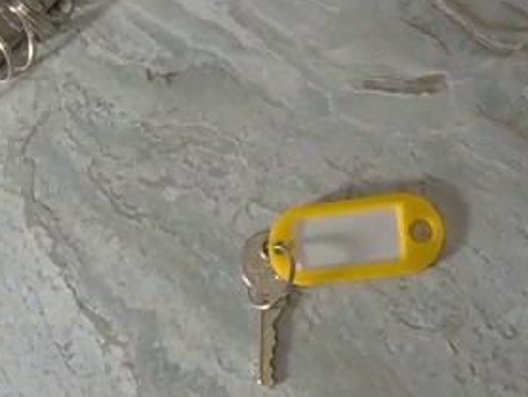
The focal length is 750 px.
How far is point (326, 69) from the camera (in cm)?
22.4
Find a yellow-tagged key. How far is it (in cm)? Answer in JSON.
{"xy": [372, 235], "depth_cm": 20.3}
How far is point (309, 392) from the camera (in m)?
0.198
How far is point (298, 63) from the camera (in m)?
0.228
